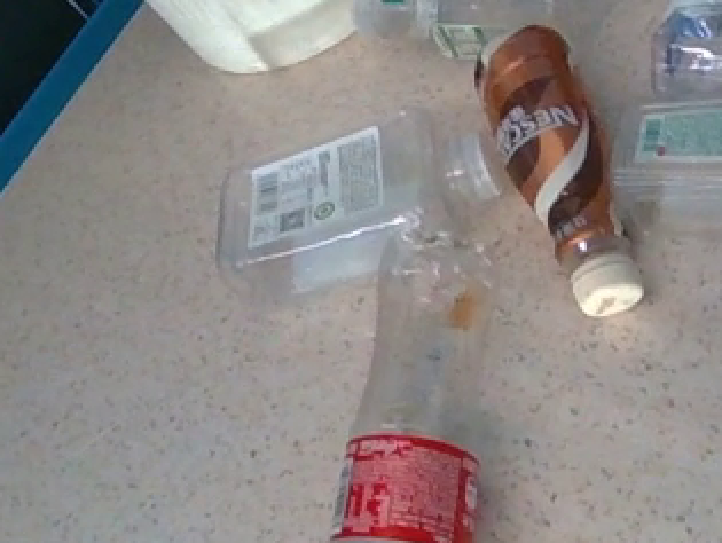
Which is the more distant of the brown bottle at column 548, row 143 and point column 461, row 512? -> the brown bottle at column 548, row 143
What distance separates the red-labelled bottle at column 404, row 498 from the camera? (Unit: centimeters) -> 38.1 centimeters
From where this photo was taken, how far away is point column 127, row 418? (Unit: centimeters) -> 55.6 centimeters
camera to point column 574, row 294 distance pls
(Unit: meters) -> 0.464 meters
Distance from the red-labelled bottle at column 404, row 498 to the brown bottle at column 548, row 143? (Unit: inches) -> 7.5 inches
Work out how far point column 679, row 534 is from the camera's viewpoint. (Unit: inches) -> 15.1 inches
